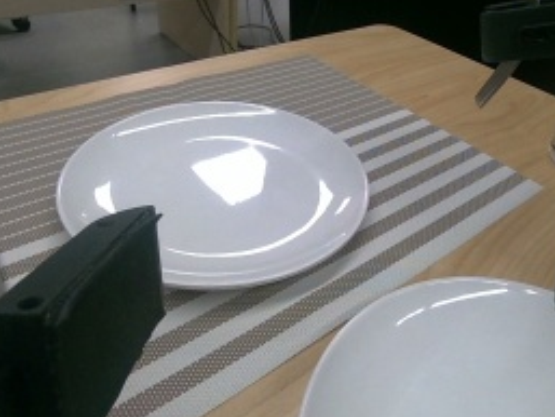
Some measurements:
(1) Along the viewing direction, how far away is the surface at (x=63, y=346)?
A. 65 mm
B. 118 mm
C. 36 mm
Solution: A
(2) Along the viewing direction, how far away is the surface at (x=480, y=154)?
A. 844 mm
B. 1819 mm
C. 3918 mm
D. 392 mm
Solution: D
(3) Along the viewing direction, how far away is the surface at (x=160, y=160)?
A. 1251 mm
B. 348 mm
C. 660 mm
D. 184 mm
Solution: B
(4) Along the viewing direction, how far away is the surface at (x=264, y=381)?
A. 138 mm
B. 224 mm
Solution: B
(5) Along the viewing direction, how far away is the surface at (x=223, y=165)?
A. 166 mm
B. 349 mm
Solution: B
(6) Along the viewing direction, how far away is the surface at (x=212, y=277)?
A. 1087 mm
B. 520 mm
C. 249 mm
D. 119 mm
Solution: C
